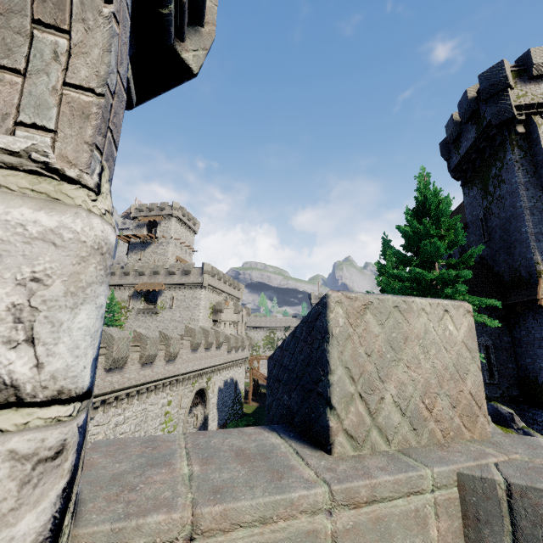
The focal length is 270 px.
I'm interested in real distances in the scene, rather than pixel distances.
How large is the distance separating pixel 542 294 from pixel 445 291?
5.79 metres

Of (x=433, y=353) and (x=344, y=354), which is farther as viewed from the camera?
(x=433, y=353)

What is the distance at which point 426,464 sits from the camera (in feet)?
4.96

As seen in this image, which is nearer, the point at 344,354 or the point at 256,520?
the point at 256,520

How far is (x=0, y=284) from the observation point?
757 mm

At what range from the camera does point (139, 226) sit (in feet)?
193

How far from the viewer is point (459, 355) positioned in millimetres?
2043

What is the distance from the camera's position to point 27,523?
2.33 ft

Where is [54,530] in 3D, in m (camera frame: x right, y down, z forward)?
(-0.63, 0.75, 0.79)

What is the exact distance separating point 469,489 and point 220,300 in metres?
50.4

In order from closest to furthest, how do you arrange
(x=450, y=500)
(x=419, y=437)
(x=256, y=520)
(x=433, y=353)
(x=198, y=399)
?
(x=256, y=520)
(x=450, y=500)
(x=419, y=437)
(x=433, y=353)
(x=198, y=399)

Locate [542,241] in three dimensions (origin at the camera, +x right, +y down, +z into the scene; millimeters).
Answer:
(14672, -1630, 14695)

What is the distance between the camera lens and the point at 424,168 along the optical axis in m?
16.1

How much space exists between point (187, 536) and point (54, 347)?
0.89 metres

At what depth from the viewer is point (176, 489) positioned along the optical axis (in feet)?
3.95

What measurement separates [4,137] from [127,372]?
19467 millimetres

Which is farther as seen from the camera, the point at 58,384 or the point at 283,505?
the point at 283,505

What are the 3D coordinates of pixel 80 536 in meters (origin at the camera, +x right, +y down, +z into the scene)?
(-0.67, 0.92, 0.94)

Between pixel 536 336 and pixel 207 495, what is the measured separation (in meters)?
19.7

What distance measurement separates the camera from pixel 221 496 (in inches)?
45.7

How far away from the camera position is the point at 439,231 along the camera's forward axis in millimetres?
13938

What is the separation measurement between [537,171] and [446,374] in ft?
67.4

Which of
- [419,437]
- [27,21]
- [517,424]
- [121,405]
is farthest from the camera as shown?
[121,405]
